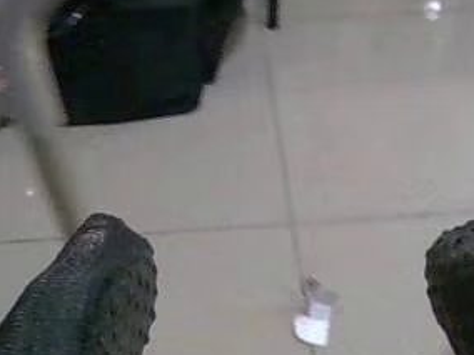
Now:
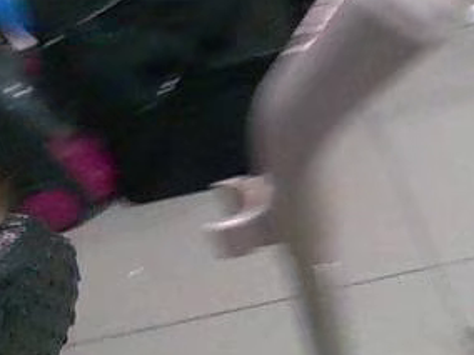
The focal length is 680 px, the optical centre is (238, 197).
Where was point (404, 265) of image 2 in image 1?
[268, 219]
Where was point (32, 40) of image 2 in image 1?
out of view
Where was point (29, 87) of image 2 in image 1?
out of view
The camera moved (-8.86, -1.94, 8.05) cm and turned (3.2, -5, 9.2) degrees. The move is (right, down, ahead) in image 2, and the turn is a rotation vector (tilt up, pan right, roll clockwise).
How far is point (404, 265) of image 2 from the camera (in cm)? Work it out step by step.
In image 1: (268, 219)
Lens distortion: small
Without the rotation = (268, 219) rotated by (-3.2, 5, -9.2) degrees = (334, 247)
Shift in x = 334 - 404 = -70 px
Pixels from centre = 334 - 238 = 96 px
Depth = (focal length * move right - pixels from centre * move ahead) / shift = (680 * (-8.86) - 96 * 8.05) / (-70) = (-6024.8 - 772.8) / (-70) = -6797.6 / (-70) = 97.1 cm
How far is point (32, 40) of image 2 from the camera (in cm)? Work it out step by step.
In image 1: out of view, so can't triangulate
Depth ≈ 104.5 cm
